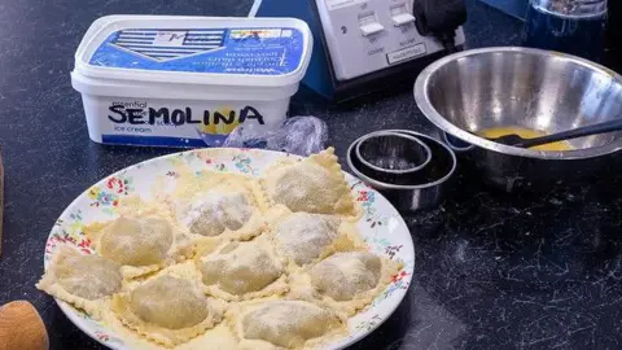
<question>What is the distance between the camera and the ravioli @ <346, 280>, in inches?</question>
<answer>35.1 inches.</answer>
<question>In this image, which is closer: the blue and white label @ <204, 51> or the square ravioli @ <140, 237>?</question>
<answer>The square ravioli.</answer>
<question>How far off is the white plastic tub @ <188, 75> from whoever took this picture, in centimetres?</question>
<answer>103.9 centimetres.</answer>
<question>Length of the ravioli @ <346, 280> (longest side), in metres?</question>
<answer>0.080 metres.</answer>
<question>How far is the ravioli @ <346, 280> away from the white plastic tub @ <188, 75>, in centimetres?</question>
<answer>25.1 centimetres.</answer>
